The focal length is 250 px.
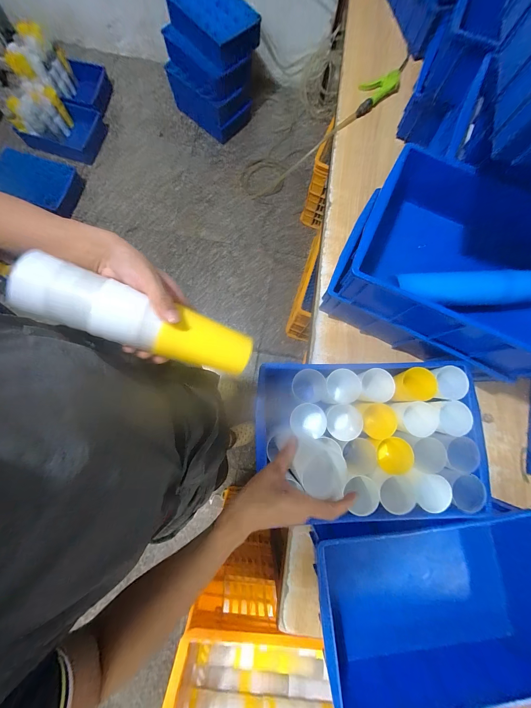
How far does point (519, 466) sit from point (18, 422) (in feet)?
2.765

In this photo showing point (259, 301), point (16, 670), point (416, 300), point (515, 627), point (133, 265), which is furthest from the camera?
point (259, 301)

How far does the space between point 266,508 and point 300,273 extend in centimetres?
126.7

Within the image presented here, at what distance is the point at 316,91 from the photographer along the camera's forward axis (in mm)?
1477

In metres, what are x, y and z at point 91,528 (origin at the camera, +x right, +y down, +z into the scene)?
(-0.136, 0.136, 0.197)

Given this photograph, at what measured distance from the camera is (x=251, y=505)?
30.2 cm

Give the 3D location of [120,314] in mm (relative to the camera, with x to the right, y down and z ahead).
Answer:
(-147, -40, 256)

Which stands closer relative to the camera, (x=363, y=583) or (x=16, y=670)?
(x=16, y=670)

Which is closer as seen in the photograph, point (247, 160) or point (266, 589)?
point (266, 589)

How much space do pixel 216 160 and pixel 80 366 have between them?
1.645 m

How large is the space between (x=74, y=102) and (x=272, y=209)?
3.872 ft

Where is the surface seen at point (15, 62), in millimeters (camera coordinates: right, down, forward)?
(-1198, -1396, 1214)

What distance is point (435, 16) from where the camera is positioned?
25.21 inches

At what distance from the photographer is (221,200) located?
1.419m

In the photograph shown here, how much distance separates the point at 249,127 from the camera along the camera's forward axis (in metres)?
1.509

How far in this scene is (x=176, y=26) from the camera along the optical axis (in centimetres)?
112.9

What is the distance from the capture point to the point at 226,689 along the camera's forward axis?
0.668 m

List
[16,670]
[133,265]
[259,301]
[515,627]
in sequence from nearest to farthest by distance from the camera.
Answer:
[16,670] < [133,265] < [515,627] < [259,301]

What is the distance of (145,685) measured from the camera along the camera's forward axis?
41.42 inches

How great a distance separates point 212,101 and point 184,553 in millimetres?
1871

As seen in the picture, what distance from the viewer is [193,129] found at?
145.6 cm

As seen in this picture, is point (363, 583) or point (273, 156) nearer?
point (363, 583)

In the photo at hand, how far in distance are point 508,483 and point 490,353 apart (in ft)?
1.071
